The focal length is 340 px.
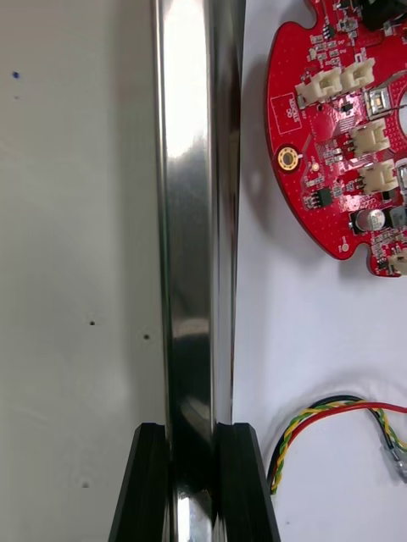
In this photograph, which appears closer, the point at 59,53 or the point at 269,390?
the point at 59,53

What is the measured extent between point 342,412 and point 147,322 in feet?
0.28

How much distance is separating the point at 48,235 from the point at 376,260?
0.11 m

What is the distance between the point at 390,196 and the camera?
0.379 feet

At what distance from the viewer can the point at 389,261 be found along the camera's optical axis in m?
0.12

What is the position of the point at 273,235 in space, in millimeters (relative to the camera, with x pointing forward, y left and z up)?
(117, -27, 13)

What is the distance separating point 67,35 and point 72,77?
11 mm

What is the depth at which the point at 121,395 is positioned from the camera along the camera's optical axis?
12.0 cm

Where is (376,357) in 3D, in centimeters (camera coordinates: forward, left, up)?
(13.0, -7.1, -3.4)

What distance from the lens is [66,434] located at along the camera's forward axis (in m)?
0.12

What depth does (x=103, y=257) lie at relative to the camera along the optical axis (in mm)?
110

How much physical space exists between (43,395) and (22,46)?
0.11 metres

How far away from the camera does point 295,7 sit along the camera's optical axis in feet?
0.34

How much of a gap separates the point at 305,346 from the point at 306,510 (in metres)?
0.07

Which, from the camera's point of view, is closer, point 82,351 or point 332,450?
point 82,351

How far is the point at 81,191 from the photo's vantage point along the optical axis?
0.11m

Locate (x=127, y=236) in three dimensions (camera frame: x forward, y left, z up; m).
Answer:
(0.110, 0.023, 0.011)

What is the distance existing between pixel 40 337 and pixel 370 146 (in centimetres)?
12.7

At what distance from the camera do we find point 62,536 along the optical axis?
5.05 inches

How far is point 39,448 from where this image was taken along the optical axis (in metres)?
0.12
